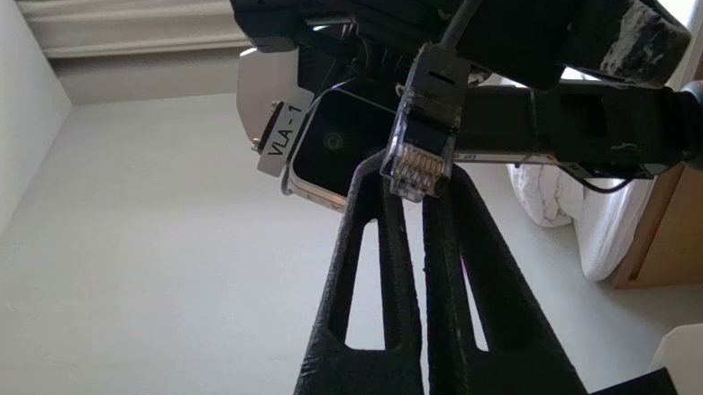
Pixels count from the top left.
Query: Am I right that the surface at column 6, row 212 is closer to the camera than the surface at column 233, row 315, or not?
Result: No
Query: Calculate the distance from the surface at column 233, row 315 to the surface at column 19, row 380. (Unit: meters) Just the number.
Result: 0.69
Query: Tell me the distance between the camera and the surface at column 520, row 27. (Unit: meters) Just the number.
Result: 0.20
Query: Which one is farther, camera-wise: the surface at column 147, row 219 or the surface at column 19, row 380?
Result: surface at column 147, row 219
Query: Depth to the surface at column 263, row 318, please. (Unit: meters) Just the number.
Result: 1.93
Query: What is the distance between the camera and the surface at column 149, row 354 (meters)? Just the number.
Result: 1.88
